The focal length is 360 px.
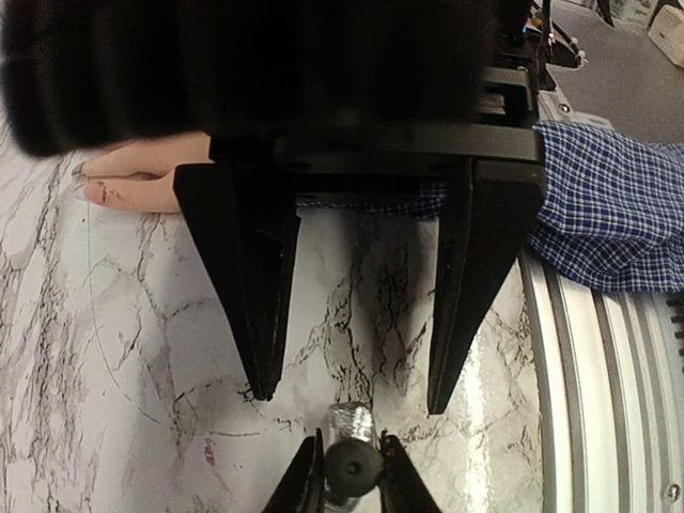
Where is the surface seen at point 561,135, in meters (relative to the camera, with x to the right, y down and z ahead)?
(0.106, -0.064, 0.150)

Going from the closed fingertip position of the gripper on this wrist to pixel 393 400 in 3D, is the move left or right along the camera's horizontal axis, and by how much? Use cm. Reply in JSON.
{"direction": "right", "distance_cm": 1.8}

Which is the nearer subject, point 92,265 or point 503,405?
point 503,405

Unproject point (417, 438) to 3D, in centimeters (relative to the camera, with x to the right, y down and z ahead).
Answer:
(2.8, 7.2, 13.6)

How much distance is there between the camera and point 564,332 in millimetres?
158

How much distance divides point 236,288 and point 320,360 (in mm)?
65

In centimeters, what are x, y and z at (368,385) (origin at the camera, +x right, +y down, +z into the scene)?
(0.8, 5.2, 14.8)

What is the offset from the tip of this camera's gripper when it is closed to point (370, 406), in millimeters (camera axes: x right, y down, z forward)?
(8, 7, 50)

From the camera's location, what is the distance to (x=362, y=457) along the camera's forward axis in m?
0.076

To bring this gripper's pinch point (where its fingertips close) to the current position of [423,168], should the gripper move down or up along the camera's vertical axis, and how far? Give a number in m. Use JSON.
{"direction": "up", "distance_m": 0.079}

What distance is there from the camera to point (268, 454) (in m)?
0.134

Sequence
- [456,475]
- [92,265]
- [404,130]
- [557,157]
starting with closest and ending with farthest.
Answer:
[404,130] → [456,475] → [557,157] → [92,265]

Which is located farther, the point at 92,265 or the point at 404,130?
the point at 92,265

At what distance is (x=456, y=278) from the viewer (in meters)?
0.093

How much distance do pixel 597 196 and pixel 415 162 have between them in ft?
0.404

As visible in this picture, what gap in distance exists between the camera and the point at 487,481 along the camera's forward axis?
12.5 cm

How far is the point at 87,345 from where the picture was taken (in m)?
0.155

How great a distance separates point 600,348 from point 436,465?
10.4 cm

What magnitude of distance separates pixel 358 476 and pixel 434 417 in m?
0.080

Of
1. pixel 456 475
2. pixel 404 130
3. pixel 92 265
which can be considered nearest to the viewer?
pixel 404 130

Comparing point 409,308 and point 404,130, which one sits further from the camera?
point 409,308

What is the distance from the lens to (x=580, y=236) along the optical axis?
15.1 cm

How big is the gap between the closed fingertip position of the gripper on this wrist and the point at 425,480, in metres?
0.058

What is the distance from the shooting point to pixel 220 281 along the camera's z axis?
0.101m

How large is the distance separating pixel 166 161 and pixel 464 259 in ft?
0.549

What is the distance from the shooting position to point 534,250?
7.00 inches

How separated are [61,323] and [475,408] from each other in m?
0.223
